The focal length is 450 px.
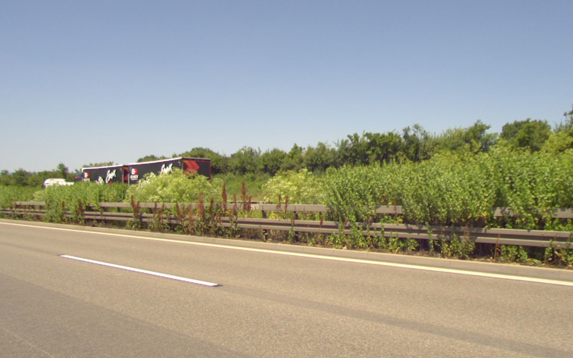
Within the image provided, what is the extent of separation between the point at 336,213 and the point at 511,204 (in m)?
4.29

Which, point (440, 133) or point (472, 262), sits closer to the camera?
point (472, 262)

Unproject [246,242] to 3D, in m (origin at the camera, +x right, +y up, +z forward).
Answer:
(-1.14, -1.82, 13.24)

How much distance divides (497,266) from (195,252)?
24.5ft

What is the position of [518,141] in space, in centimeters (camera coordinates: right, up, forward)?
(1722, 267, 3297)

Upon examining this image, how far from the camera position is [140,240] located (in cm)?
1619

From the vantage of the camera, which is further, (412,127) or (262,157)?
(262,157)

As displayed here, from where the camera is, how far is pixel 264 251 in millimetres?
12268

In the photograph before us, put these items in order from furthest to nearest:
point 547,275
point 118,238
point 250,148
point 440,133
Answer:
point 250,148
point 440,133
point 118,238
point 547,275

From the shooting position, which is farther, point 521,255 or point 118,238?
point 118,238

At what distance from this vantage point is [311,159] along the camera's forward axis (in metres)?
46.3

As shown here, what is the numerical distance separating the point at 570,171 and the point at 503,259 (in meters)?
2.05

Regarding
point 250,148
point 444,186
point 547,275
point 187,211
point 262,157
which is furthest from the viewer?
point 250,148

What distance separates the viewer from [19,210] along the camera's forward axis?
29.5 m

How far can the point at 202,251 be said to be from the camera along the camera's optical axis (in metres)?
12.5

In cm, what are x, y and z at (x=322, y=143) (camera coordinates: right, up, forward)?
(369, 347, 4621)

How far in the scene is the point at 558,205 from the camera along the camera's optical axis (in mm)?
8450

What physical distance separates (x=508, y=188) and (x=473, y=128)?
28099 millimetres

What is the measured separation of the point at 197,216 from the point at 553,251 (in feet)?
34.5

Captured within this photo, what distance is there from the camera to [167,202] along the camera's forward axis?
62.4 ft

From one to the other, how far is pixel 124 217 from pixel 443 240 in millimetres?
13921

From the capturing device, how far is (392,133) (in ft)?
128

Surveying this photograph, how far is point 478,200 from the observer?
9.13 metres
